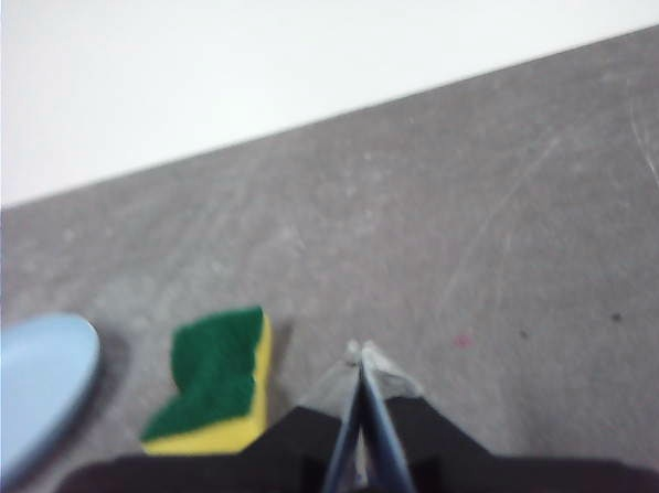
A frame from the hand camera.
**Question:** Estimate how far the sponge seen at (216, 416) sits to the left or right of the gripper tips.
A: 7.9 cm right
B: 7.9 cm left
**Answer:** B

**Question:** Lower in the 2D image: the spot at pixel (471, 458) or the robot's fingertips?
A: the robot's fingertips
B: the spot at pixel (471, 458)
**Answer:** B

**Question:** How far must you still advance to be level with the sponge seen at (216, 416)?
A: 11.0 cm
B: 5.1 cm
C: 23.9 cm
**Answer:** A

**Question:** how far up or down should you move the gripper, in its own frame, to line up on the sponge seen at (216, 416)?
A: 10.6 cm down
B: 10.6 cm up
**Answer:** A

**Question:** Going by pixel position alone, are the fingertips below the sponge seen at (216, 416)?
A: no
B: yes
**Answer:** A

